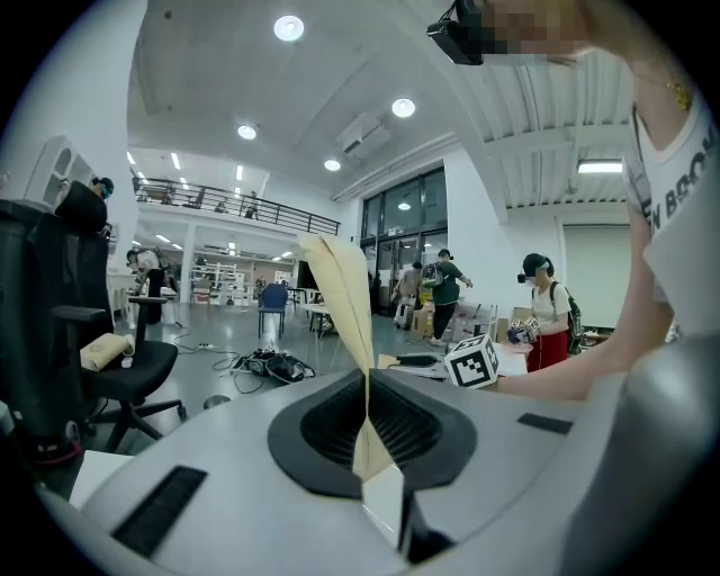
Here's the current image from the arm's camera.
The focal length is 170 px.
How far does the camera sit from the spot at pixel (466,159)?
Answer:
approximately 3.207 m
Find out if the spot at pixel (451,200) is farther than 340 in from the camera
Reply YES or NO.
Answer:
NO
